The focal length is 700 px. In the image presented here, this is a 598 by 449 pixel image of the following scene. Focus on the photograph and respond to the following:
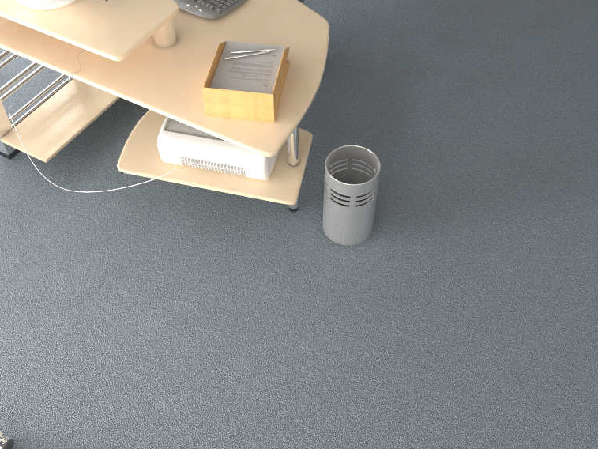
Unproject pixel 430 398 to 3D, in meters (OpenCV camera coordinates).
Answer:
(0.45, 0.60, 2.44)

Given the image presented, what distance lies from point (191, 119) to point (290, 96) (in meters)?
0.34

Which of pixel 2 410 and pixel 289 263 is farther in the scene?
pixel 289 263

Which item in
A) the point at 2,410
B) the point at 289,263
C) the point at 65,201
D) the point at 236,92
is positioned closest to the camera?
the point at 236,92

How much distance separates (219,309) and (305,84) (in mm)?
907

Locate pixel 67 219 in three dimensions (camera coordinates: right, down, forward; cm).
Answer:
(-97, -2, 293)

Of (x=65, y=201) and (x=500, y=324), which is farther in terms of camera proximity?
(x=65, y=201)

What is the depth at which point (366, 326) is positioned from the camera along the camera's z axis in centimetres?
261

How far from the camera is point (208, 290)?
271 cm

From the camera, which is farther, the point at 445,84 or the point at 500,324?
the point at 445,84

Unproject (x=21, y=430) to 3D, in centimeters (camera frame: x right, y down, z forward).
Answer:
(-92, 69, 236)

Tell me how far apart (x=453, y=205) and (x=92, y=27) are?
161cm

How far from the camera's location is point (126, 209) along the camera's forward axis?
117 inches

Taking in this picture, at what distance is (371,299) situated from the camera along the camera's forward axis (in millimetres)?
2688

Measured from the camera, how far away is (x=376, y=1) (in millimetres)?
3935

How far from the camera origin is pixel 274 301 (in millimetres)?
2681

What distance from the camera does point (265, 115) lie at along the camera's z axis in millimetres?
2220

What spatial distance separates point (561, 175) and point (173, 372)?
1865 millimetres

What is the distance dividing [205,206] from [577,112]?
1.83 meters

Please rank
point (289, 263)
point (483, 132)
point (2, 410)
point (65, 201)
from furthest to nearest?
point (483, 132) → point (65, 201) → point (289, 263) → point (2, 410)

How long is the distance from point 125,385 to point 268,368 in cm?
50

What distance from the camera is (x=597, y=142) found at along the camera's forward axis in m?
3.22

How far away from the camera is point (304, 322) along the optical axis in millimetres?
2625
